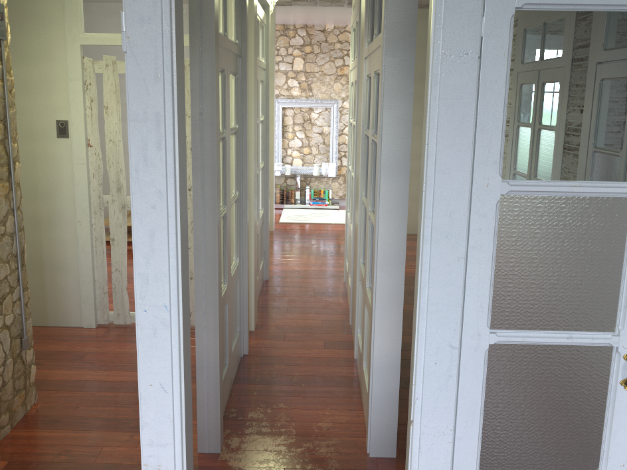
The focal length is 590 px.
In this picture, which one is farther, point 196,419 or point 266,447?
point 196,419

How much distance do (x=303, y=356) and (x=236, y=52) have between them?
2.15 metres

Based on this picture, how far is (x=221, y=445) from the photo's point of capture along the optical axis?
3.14 meters

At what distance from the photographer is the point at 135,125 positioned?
154cm

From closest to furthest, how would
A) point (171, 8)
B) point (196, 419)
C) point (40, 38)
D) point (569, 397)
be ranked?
1. point (171, 8)
2. point (569, 397)
3. point (196, 419)
4. point (40, 38)

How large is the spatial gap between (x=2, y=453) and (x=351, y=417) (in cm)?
187

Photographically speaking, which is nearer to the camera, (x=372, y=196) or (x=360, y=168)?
(x=372, y=196)

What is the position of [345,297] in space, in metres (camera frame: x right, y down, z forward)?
(0.29, 0.58, 5.54)

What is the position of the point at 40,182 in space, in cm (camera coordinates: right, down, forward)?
(-208, -40, 445)

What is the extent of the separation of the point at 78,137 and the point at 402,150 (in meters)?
2.73

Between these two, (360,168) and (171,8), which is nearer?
(171,8)

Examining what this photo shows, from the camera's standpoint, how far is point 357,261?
414 cm

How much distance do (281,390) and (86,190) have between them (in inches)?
83.7

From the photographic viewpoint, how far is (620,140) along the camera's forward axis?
1.57 meters

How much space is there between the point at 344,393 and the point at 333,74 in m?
6.94

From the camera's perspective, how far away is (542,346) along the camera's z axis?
1.71 m

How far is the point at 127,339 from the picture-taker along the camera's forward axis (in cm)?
449

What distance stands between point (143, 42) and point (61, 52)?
3186 mm

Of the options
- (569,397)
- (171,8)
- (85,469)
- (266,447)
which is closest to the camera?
(171,8)

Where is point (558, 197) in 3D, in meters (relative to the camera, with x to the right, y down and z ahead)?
(0.67, -0.10, 1.61)

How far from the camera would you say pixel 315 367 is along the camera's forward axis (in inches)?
162

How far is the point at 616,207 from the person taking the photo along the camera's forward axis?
1.61 m

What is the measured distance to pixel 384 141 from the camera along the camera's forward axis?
2.73 meters
